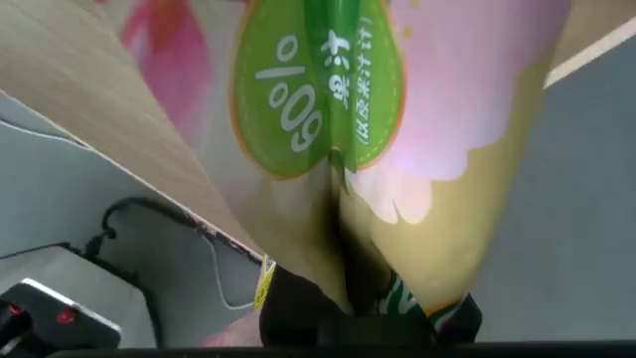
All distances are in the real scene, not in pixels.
A straight line from the spot at (64, 111) to the spot at (488, 286) would be 126.1 cm long.
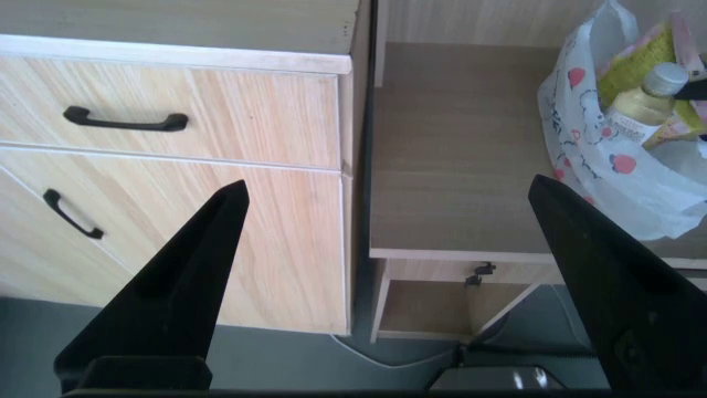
A straight line from the bag at (620, 155) to the spot at (589, 185) would be 6.6 cm long.
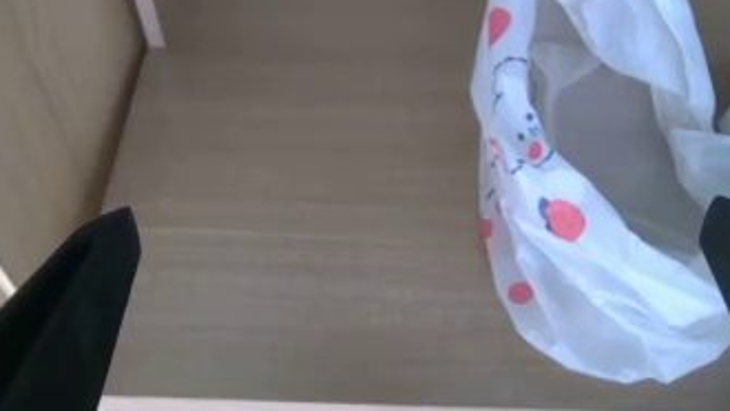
A straight line from the spot at (202, 43) to the spot at (523, 82) would be 33.5 cm long.
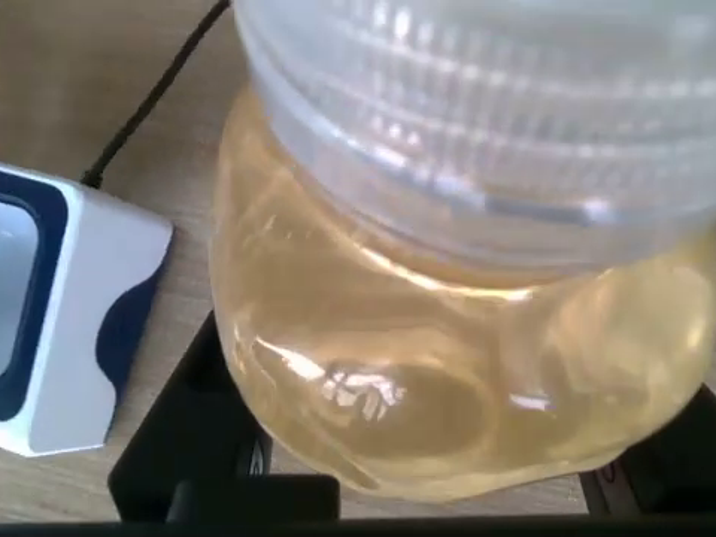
A straight line from the spot at (91, 148) to the spot at (161, 145) would be 4.0 cm long.
